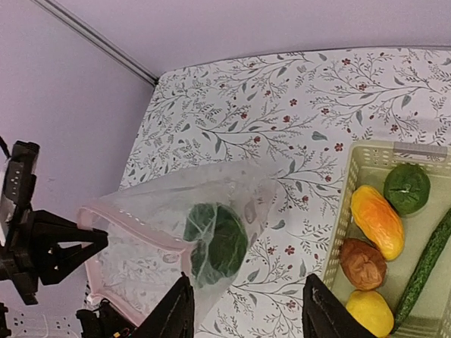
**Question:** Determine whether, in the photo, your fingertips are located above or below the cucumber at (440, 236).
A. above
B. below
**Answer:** B

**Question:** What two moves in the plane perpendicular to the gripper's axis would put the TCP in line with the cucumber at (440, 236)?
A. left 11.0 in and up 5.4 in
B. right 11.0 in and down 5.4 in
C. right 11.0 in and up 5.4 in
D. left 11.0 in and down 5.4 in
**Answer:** B

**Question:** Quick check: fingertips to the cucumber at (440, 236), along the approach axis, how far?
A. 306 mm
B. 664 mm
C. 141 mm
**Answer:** C

